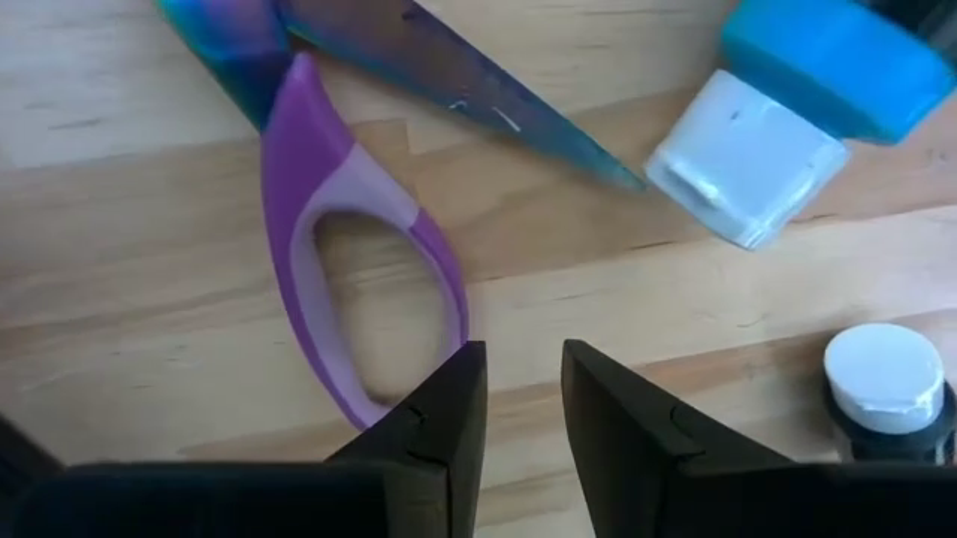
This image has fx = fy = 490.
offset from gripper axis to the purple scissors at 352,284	left 0.041 m; up 0.014 m
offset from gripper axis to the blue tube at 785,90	right 0.035 m; up 0.057 m
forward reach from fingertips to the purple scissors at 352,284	0.010 m
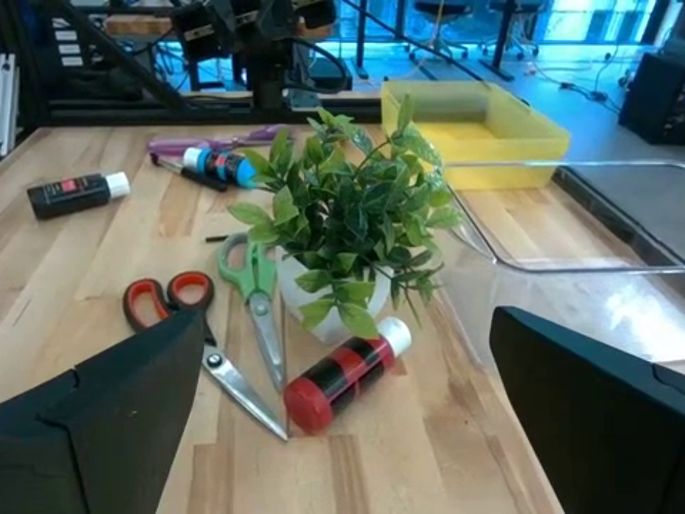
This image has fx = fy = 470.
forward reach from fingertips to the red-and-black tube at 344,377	0.150 m
